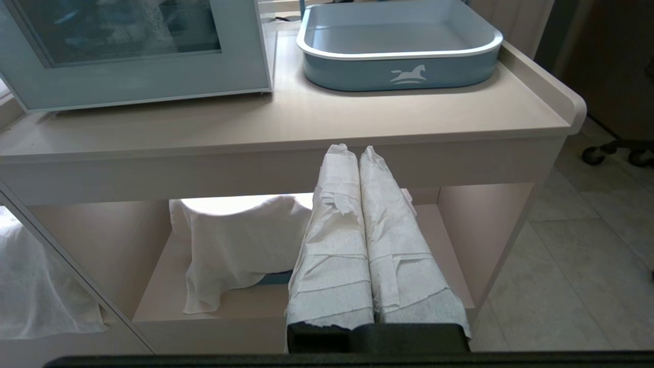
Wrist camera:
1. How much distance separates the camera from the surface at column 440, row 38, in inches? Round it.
28 inches
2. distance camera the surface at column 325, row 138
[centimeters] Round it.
44 centimeters
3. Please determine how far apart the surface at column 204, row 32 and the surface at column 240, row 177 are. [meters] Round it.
0.21 meters
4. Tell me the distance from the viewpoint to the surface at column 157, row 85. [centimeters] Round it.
50 centimeters
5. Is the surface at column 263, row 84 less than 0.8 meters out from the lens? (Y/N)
Y
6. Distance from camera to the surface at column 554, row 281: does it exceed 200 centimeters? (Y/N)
N
